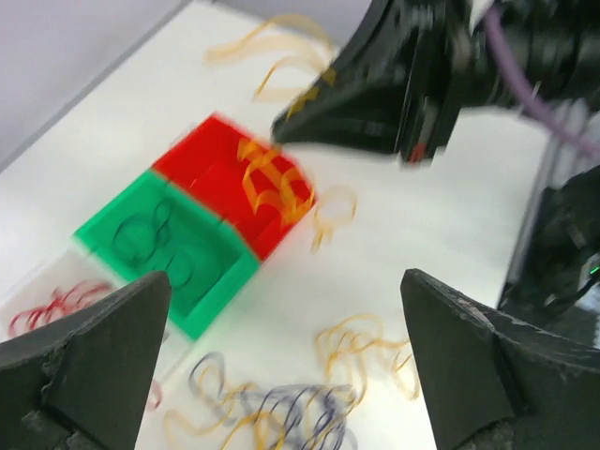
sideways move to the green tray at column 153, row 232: left 18.0 centimetres
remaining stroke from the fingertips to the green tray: 25.8 centimetres
